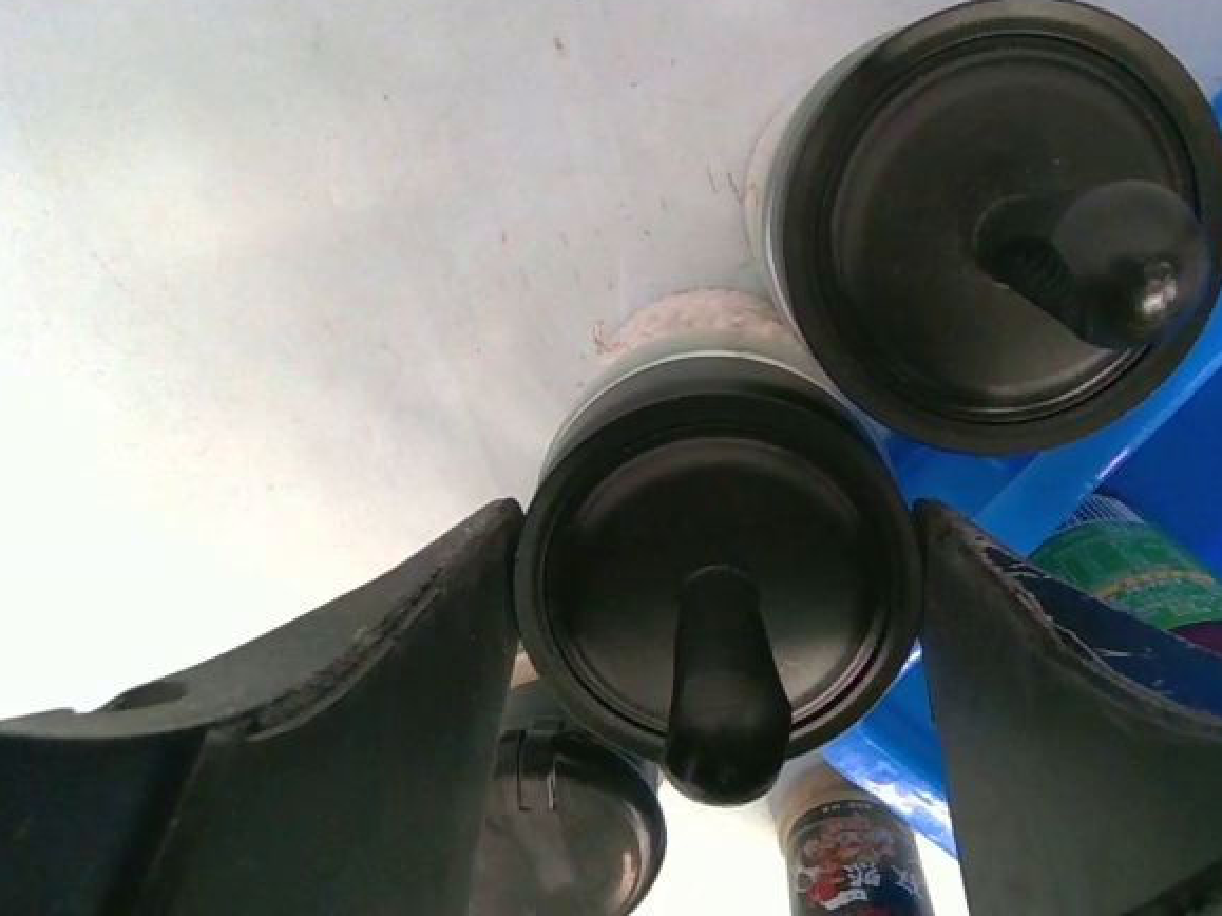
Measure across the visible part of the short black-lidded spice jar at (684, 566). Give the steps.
Physical size: about 6.1 cm
Opposite edges: (544, 678), (862, 427)
Size in the image = sqrt((862 - 544)^2 + (678 - 427)^2) = 405 px
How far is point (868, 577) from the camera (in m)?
0.13
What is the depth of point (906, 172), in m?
0.12
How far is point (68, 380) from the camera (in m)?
0.23
